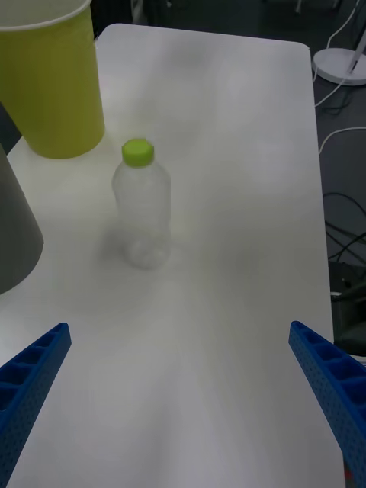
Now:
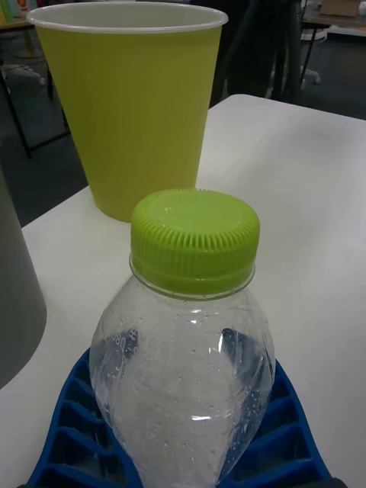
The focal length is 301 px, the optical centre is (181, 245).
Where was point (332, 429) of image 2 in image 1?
[213, 230]
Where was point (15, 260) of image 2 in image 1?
[20, 189]
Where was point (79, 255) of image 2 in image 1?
[41, 189]
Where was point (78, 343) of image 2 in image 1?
[67, 235]
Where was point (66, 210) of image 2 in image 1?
[14, 162]
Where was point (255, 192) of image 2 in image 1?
[148, 114]
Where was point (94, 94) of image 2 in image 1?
[18, 71]
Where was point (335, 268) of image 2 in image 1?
[207, 153]
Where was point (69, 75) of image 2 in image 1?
out of view
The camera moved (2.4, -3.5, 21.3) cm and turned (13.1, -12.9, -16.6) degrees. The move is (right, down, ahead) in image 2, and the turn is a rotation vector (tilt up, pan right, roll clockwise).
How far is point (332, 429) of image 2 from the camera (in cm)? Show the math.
Same point in image 1: (213, 230)
Lens distortion: small
Corrected for the turn = (213, 230) rotated by (-13.1, 12.9, 16.6) degrees = (278, 321)
Shift in y = 321 - 429 = -108 px
Pixels from centre = 321 - 245 = 76 px
Depth = (focal length * move down - pixels from centre * move ahead) / shift = (301 * (-3.5) - 76 * 21.3) / (-108) = (-1053.5 - 1618.8) / (-108) = -2672.3 / (-108) = 24.7 cm
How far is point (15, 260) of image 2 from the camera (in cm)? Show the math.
Same point in image 1: (20, 189)
Lens distortion: small
Corrected for the turn = (20, 189) rotated by (-13.1, 12.9, 16.6) degrees = (112, 230)
Shift in x = 112 - 15 = 97 px
Pixels from centre = 112 - 181 = -69 px
Depth = (focal length * move right - pixels from centre * move ahead) / shift = (301 * 2.4 - (-69) * 21.3) / 97 = (722.4 - (-1469.7)) / 97 = 2192.1 / 97 = 22.6 cm
